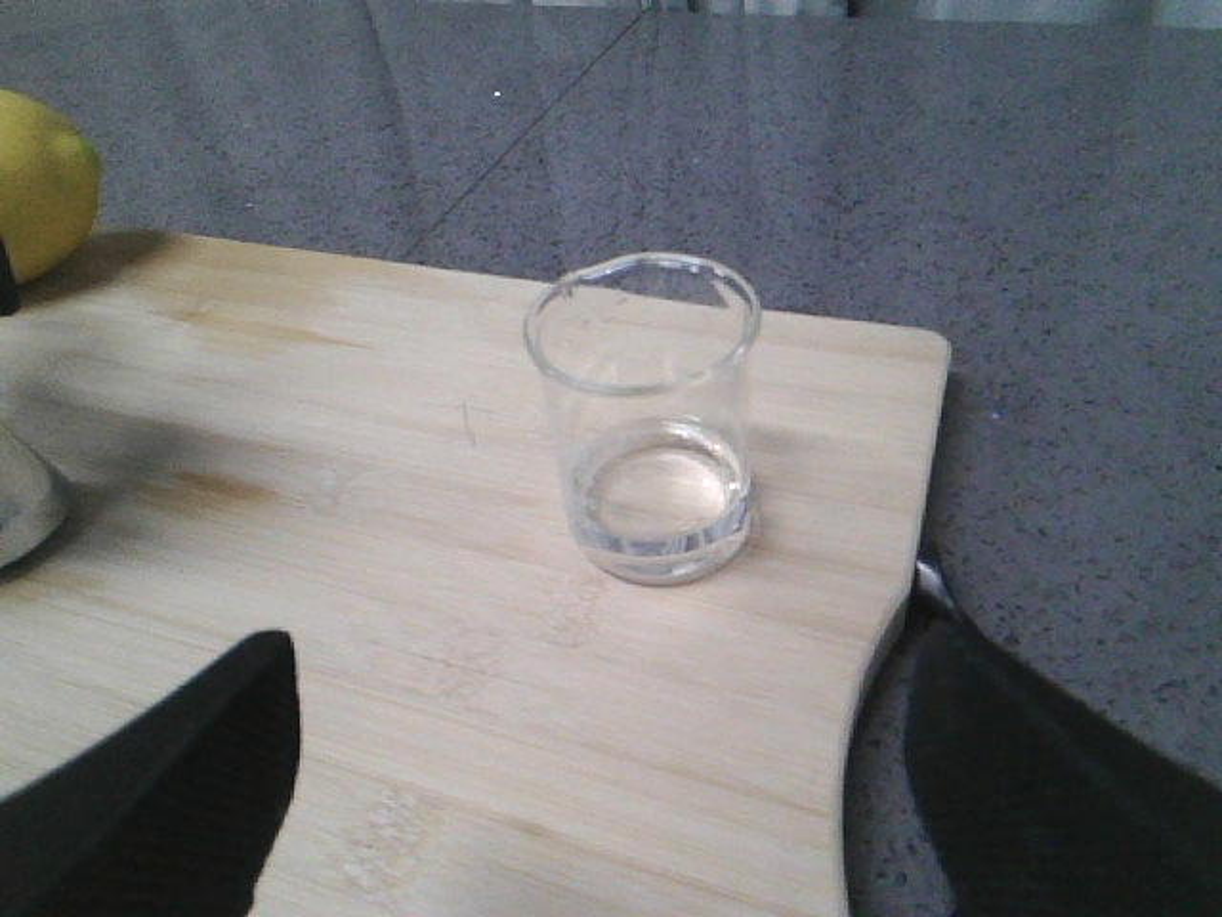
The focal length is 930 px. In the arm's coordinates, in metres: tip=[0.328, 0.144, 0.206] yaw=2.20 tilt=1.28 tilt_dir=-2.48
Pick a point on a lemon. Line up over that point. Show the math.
Lemon: at (48, 163)
Where the gripper would land: below the image
Error right in the image ≈ -0.187 m
Error up in the image ≈ 0.236 m
Image right, in the arm's axes = (cos(yaw), sin(yaw)) = (cos(2.20), sin(2.20)) = (-0.589, 0.808)
Image up, in the arm's axes = (-sin(yaw), cos(yaw)) = (-0.808, -0.589)
Move = error right * image right + error up * image up = -0.187 * (-0.589, 0.808) + 0.236 * (-0.808, -0.589) = (-0.081, -0.290) m
Target = tip + move = (0.328, 0.144) + (-0.081, -0.290) = (0.247, -0.146) m
Length of the move = sqrt((-0.081)^2 + (-0.290)^2) = 0.301 m
Lined up to begin with (within 0.02 m)? 0.301 >= 0.02, so no
